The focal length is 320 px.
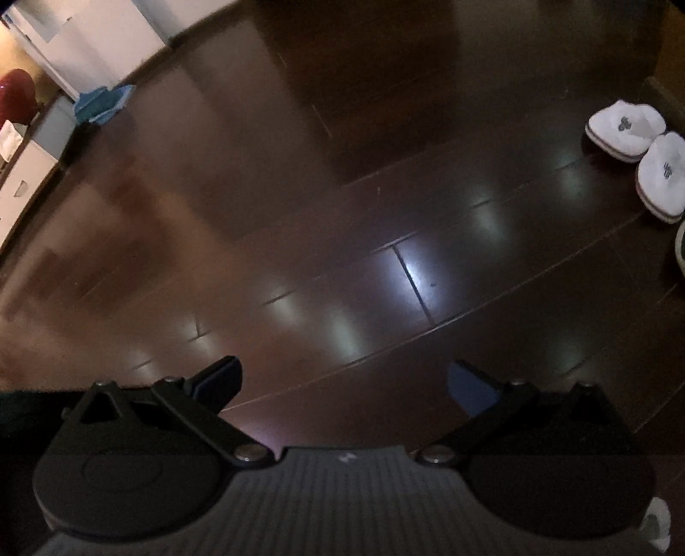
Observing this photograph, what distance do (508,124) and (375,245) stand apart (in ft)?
0.97

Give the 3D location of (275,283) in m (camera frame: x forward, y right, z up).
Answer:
(0.409, -0.096, 0.011)

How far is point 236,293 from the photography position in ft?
1.39

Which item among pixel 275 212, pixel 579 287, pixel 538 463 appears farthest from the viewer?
pixel 275 212

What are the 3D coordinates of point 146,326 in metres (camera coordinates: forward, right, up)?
(0.463, -0.345, -0.059)

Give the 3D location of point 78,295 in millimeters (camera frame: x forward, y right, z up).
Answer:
(587, -681, -9)

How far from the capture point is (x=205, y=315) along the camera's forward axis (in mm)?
426

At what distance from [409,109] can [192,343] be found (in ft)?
1.65

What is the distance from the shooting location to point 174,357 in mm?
418

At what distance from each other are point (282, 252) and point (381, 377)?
214mm

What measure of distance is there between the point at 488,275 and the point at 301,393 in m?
0.25

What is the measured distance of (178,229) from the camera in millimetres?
521

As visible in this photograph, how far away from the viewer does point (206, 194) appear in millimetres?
531

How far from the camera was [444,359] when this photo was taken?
31.4cm

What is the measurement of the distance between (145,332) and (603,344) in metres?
0.65

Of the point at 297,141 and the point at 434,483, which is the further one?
the point at 297,141

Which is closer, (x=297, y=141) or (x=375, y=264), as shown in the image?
(x=375, y=264)

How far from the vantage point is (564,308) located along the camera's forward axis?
29.2 centimetres

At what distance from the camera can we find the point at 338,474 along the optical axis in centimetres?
5.2

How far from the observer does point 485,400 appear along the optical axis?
9.4 centimetres

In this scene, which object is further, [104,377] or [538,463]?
[104,377]

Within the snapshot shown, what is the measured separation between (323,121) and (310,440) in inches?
20.00

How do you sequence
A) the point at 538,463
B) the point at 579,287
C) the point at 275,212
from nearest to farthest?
1. the point at 538,463
2. the point at 579,287
3. the point at 275,212
